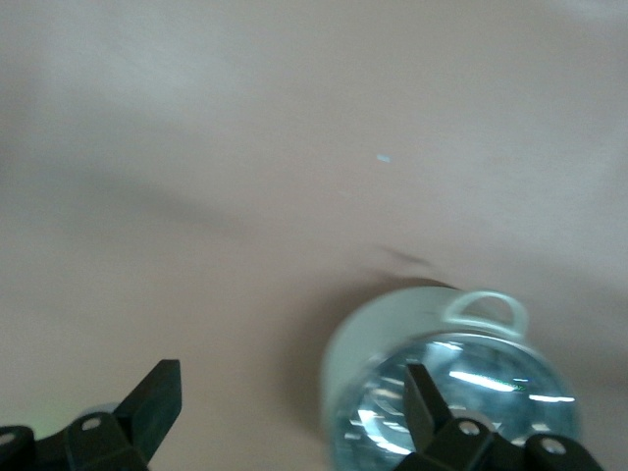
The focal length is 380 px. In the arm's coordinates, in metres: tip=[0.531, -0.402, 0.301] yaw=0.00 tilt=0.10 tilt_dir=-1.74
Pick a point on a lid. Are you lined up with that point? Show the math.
Lid: pixel (494, 382)
Going straight down, the gripper lands at: (313, 243)
Gap right in the picture: about 0.185 m
Gap up in the picture: about -0.127 m
Picture right, in the arm's axes = (cos(yaw), sin(yaw)) = (cos(0.00), sin(0.00)) = (1.000, 0.000)
Picture up, in the arm's axes = (-sin(yaw), cos(yaw)) = (0.000, 1.000)
Move = gap right * picture right + gap up * picture up = 0.185 * (1.000, 0.000) + (-0.127) * (0.000, 1.000) = (0.185, -0.127) m
Target = tip + move = (0.531, -0.402) + (0.185, -0.127) = (0.716, -0.529) m
Distance to move = sqrt(0.185^2 + (-0.127)^2) = 0.224 m
Lined up (within 0.02 m)? 0.224 >= 0.02, so no
